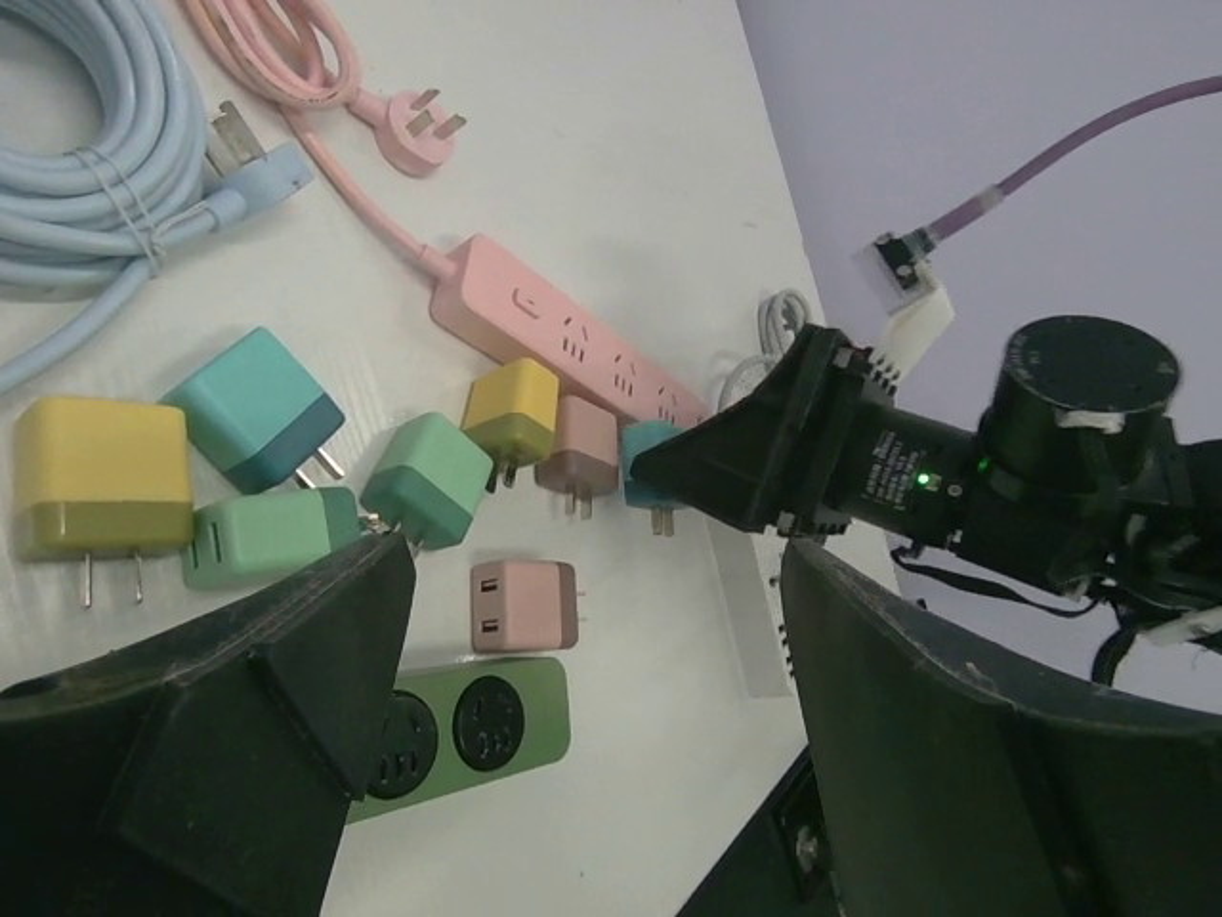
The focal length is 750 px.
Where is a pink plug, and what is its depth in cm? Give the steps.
Position in the image: (413, 128)
Edge pixels: (381, 146), (438, 93)
Size in pixels = √((438 - 381)² + (146 - 93)²) = 78 px
Physical size ≈ 3.7 cm
Distance = focal length · physical size / size in pixels = 750 · 3.7 / 78 = 35.6 cm
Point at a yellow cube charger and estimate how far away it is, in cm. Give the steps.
Position in the image: (510, 405)
Edge pixels: (479, 444), (558, 382)
Size in pixels = √((558 - 479)² + (444 - 382)²) = 100 px
Physical size ≈ 4.9 cm
Distance = focal length · physical size / size in pixels = 750 · 4.9 / 100 = 36.8 cm
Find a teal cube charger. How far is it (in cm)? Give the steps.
Position in the image: (426, 486)
Edge pixels: (385, 455), (476, 507)
Size in pixels = √((476 - 385)² + (507 - 455)²) = 105 px
Physical size ≈ 4.3 cm
Distance = focal length · physical size / size in pixels = 750 · 4.3 / 105 = 30.7 cm
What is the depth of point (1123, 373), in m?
0.256
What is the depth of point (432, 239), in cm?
36.9
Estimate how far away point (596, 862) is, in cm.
36.9
